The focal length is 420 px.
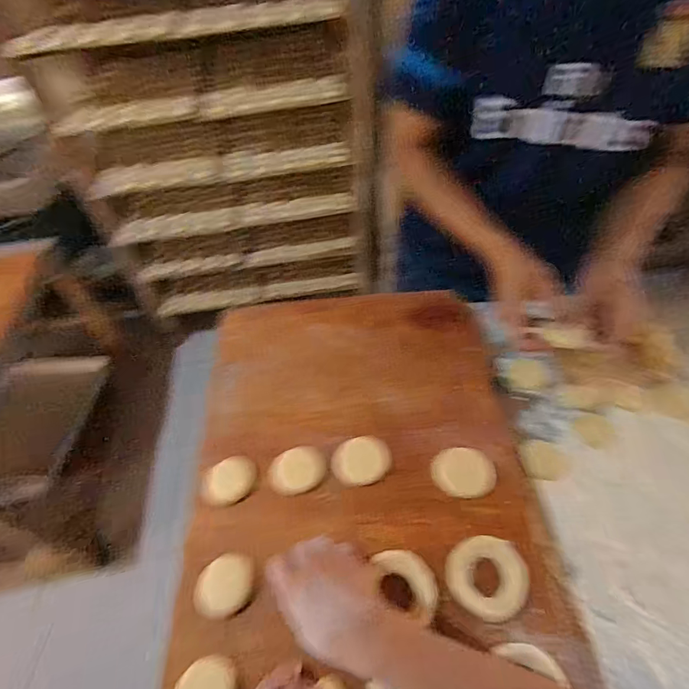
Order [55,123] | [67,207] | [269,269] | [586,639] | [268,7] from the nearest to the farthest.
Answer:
[586,639], [268,7], [55,123], [67,207], [269,269]

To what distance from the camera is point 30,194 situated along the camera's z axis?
5.096 ft

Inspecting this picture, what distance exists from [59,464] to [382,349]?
1426 millimetres

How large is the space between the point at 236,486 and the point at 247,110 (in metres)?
1.278

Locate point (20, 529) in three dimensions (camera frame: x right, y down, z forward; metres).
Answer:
(-1.081, 0.616, 1.399)

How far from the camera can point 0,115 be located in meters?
1.537

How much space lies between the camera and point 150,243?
1620mm

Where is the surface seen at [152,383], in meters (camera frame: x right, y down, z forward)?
(-0.820, 0.165, 1.788)

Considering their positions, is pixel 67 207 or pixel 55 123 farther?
pixel 67 207

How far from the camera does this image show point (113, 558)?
1.567 m

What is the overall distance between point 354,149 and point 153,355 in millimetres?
1210

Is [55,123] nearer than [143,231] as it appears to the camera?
Yes

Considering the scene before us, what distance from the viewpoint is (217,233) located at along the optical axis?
1.723 meters

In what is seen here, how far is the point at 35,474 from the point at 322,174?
1.416 m

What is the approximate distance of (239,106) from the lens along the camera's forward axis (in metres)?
1.375

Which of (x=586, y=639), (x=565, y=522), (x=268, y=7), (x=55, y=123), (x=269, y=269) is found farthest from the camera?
(x=269, y=269)

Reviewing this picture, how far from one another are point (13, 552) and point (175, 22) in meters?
1.744

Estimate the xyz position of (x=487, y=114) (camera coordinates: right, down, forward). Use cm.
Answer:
(22.0, -35.4, 64.7)

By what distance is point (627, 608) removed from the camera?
1.607 ft

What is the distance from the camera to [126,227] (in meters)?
1.556

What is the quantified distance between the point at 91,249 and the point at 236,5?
1019 millimetres

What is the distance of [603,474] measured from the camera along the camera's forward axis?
575 millimetres

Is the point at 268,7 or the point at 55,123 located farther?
the point at 55,123
